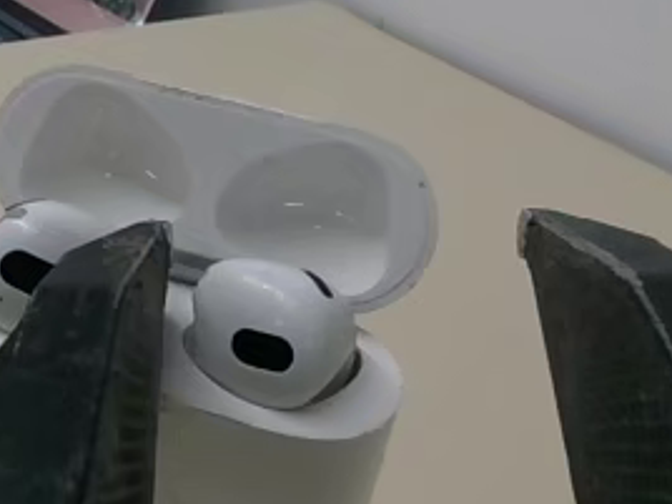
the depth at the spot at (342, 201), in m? The depth is 0.104 m.
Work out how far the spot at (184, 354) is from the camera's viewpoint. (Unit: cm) Roughly 10.1 cm.
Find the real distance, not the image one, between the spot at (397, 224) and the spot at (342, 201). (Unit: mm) ~6 mm
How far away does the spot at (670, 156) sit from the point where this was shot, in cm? The depth is 66.1 cm.
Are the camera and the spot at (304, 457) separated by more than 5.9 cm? Yes
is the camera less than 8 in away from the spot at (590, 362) Yes
